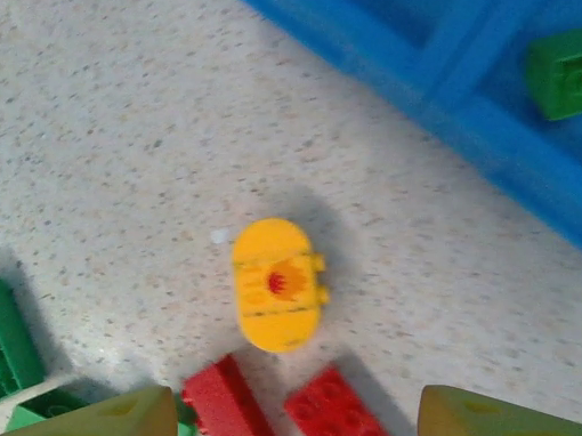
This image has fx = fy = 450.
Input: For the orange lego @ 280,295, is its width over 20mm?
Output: Yes
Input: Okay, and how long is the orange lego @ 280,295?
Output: 62mm
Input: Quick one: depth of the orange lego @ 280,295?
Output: 209mm
